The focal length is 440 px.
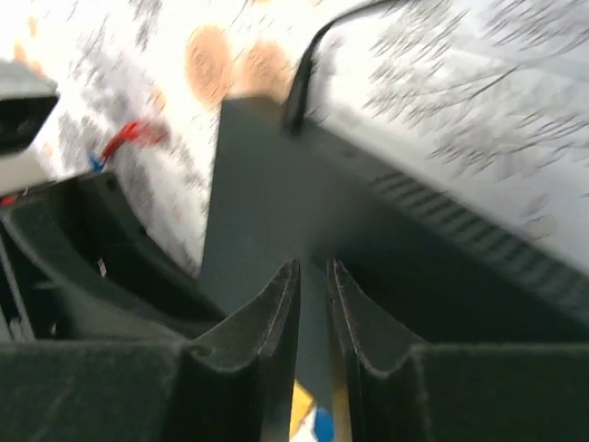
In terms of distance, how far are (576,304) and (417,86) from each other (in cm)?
7.8

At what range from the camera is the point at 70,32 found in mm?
306

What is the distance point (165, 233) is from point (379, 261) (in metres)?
0.187

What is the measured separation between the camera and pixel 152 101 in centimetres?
25.4

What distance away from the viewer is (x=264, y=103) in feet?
0.568

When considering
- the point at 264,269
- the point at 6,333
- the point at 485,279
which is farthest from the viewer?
the point at 6,333

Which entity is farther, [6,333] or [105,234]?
[105,234]

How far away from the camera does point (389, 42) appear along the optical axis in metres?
0.141

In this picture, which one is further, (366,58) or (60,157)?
(60,157)

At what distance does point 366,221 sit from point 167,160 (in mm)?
163

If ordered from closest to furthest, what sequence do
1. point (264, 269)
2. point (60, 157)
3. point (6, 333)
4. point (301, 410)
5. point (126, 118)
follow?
1. point (264, 269)
2. point (6, 333)
3. point (301, 410)
4. point (126, 118)
5. point (60, 157)

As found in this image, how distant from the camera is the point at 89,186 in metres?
0.238

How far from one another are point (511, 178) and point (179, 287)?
0.585ft

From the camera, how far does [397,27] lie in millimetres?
138

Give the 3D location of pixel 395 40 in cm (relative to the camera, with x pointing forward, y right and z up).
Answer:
(13.9, 3.3, 5.9)

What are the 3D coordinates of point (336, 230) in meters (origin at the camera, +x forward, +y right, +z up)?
(0.144, 0.014, -0.003)

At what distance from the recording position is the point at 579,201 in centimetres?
11.4

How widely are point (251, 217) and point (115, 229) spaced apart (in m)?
0.103

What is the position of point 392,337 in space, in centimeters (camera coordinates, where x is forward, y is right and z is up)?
(8.1, 1.8, -2.2)

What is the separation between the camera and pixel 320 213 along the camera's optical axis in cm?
14.7

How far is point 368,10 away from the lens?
0.469 feet

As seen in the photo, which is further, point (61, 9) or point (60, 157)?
point (60, 157)

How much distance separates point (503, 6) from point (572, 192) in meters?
0.054
